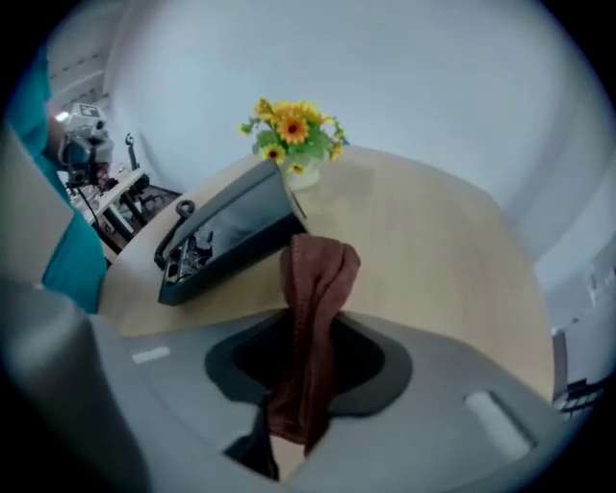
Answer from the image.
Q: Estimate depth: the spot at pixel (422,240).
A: Roughly 20.3 cm.
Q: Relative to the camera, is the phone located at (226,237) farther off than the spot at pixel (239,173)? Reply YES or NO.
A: NO.
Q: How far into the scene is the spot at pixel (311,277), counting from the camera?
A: Roughly 9.6 cm.
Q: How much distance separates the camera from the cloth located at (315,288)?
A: Roughly 9.6 cm.
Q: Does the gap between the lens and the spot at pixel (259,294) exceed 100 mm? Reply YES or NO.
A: YES.
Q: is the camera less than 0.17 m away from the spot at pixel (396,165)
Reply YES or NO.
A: NO.
